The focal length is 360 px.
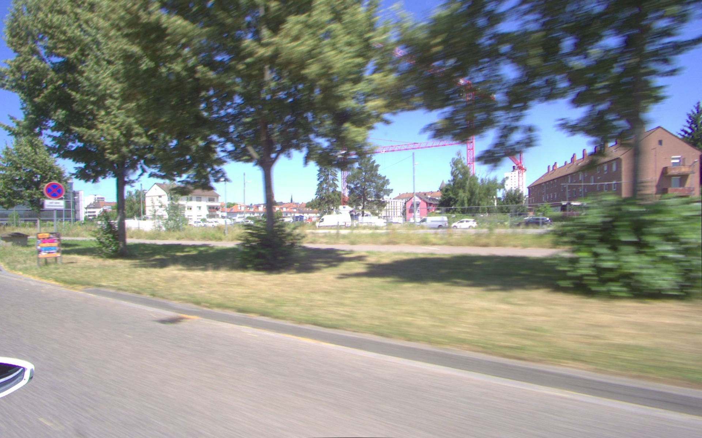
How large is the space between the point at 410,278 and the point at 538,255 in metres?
3.08

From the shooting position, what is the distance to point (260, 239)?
1212 cm

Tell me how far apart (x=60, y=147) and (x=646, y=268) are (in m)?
24.5

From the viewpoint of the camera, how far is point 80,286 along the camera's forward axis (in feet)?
28.5

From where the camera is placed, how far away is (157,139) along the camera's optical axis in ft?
46.9

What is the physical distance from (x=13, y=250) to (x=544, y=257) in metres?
26.3

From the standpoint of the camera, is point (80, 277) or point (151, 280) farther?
point (80, 277)

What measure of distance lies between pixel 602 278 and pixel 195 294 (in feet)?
24.9

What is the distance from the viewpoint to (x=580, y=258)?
6.75 metres

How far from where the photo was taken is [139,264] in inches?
546

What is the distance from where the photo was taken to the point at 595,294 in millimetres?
6730

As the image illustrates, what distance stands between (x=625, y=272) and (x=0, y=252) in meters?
26.6

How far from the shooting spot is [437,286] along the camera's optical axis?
26.3ft

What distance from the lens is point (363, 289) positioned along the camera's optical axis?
7493 mm

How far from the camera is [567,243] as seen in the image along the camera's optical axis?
669 centimetres

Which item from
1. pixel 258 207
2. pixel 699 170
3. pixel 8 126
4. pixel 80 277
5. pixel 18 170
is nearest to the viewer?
pixel 80 277

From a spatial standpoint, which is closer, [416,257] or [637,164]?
[416,257]

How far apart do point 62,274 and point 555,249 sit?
13173 millimetres

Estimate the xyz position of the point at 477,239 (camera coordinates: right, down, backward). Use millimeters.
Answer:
(6113, 637, -17439)

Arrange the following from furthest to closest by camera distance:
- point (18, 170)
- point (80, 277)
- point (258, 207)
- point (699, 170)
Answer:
point (699, 170) → point (18, 170) → point (258, 207) → point (80, 277)

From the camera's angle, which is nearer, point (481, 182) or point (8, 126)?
point (8, 126)

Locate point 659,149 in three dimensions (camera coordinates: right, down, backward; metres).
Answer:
(42.91, -10.25, -50.00)

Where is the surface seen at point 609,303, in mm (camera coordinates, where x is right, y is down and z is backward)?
(4330, 1265, -6029)
